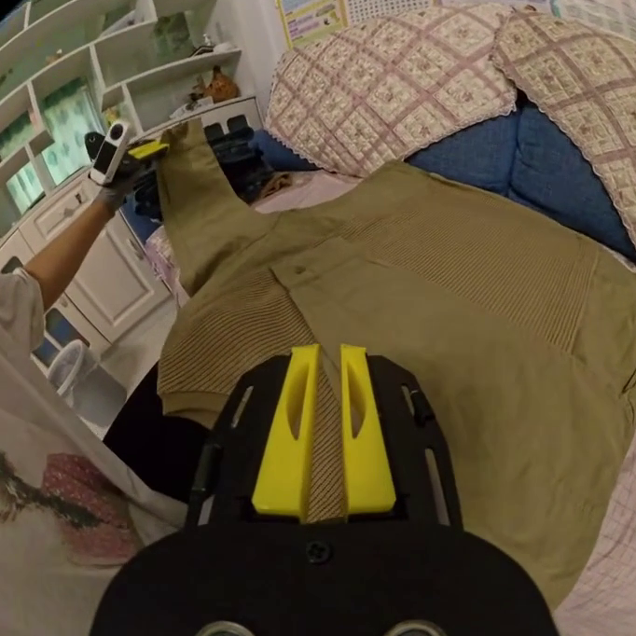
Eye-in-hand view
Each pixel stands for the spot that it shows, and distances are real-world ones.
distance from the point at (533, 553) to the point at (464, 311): 32 cm.
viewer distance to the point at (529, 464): 19 cm.
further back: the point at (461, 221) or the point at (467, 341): The point at (461, 221).
